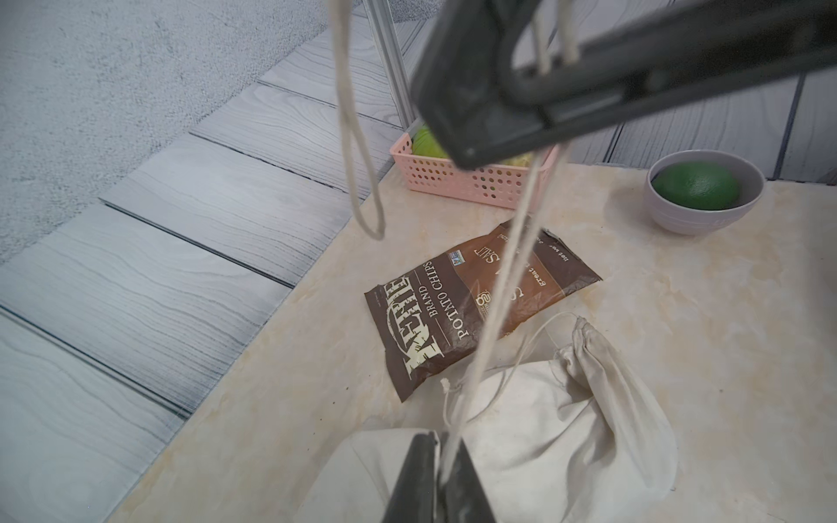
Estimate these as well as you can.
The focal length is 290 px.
In gripper-forward terms, how far away is the bag at (565, 408) from the tips? -> 107 millimeters
